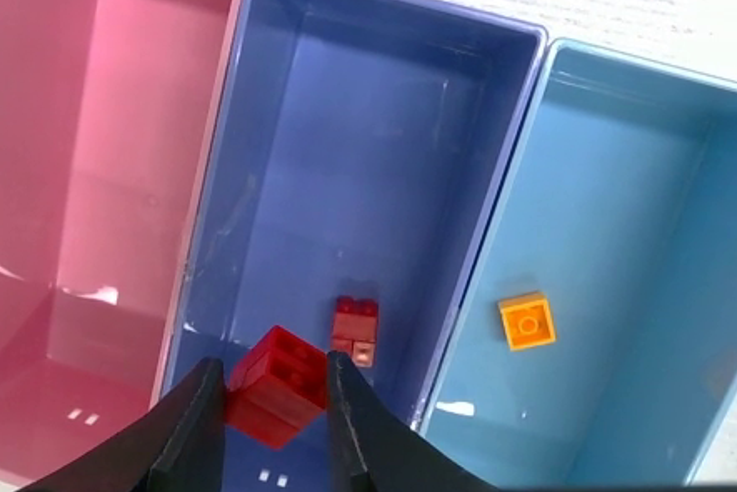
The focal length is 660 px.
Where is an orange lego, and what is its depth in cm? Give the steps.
Pixel: (527, 322)
Opposite edges: (522, 296), (533, 347)
Apparent span = sqrt((533 - 522)**2 + (347 - 296)**2) = 52 px
True span ~ 1.9 cm
Distance = focal length * true span / apparent span = 660 * 1.9 / 52 = 24.1 cm
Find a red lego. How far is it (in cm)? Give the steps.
Pixel: (277, 384)
Opposite edges: (251, 436), (306, 344)
Apparent span = sqrt((306 - 251)**2 + (436 - 344)**2) = 107 px
True span ~ 2.4 cm
Distance = focal length * true span / apparent span = 660 * 2.4 / 107 = 14.8 cm
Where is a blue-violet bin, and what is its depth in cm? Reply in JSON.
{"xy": [379, 129], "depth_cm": 23.0}
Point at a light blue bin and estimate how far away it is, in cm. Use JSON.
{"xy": [671, 195], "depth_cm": 22.0}
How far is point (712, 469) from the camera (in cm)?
24.7
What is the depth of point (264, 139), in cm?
22.1
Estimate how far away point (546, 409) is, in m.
0.247
